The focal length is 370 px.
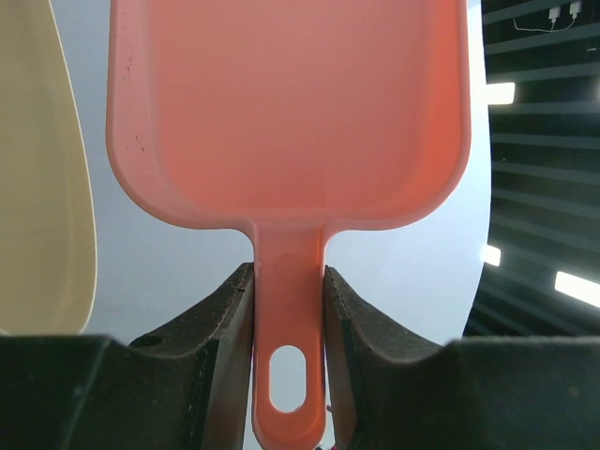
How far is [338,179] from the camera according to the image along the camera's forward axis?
153mm

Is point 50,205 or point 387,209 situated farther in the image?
point 50,205

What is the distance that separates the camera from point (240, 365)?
0.326 feet

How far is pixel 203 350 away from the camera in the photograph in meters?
0.06

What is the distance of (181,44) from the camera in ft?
0.51

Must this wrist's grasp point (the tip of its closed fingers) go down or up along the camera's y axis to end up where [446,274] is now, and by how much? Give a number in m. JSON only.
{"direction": "down", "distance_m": 0.082}

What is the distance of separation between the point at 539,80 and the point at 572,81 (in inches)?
6.51

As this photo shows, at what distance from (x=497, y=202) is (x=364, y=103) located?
2697 millimetres

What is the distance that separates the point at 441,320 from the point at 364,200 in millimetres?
766

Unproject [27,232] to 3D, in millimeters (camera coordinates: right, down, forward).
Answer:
(-128, 2, 175)

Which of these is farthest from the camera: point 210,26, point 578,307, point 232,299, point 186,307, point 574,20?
point 578,307

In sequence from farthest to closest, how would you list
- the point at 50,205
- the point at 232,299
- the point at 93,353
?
the point at 50,205, the point at 232,299, the point at 93,353

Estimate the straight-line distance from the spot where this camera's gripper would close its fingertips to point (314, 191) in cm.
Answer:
3.5

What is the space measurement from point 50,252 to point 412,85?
0.597 ft

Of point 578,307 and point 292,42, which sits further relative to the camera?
point 578,307

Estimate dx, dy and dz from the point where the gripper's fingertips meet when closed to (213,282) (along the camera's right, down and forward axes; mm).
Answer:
(-138, 78, 496)

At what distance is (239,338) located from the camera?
96 millimetres

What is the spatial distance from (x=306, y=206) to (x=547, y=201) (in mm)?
2579

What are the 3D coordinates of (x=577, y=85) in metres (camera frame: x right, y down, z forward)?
(1.503, -0.753, 1.921)

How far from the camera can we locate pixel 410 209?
140mm

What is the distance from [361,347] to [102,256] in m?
0.58

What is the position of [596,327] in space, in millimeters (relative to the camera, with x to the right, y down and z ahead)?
(1762, 578, 2105)

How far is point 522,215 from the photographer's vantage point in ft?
7.74

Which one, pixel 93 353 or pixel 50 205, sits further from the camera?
pixel 50 205

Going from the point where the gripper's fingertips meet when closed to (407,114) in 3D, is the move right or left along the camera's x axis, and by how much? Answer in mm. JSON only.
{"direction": "right", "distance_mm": 50}

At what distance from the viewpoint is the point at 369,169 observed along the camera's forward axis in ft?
0.50

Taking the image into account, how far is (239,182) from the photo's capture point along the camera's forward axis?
15.3 centimetres
